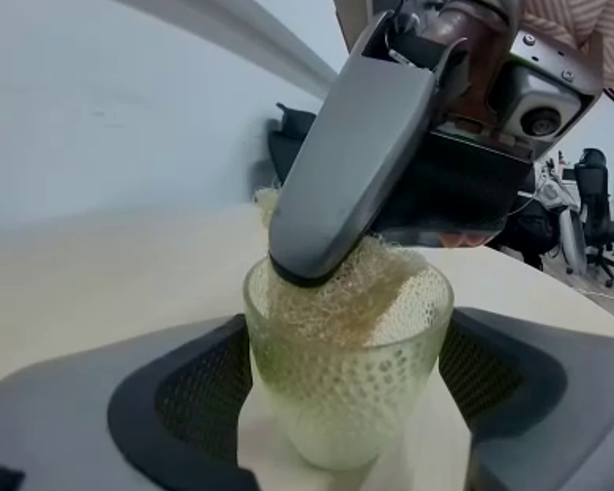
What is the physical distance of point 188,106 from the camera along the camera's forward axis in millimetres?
682

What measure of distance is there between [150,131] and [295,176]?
0.758 m

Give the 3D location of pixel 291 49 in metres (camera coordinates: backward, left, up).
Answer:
(-0.954, 0.116, 0.968)

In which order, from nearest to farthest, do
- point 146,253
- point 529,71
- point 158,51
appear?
point 529,71 < point 146,253 < point 158,51

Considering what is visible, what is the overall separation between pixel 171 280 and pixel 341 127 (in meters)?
0.275

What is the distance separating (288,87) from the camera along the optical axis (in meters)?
1.098

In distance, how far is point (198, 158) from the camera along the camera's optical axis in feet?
2.577

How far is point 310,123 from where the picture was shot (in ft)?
3.601

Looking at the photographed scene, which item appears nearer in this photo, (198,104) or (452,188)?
(452,188)

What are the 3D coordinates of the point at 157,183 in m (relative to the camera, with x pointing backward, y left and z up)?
(-0.676, 0.466, 0.170)

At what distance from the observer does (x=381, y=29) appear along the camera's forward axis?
0.236 ft

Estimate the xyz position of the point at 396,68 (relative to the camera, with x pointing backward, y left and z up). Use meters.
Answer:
(-0.066, -0.031, 0.063)

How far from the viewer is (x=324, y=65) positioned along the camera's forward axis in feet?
3.730

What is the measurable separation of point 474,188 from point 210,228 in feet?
1.521

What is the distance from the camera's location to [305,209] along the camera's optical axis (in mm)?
82

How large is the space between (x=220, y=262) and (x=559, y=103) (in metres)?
0.366

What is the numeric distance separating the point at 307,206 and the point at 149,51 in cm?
81.4

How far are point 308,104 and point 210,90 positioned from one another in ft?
2.506

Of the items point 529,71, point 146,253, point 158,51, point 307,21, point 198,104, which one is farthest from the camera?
point 307,21

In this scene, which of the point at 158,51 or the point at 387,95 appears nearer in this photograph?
the point at 387,95

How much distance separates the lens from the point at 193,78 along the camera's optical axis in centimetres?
65.6

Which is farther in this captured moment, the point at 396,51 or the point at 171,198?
the point at 171,198

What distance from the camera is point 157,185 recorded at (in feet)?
2.223
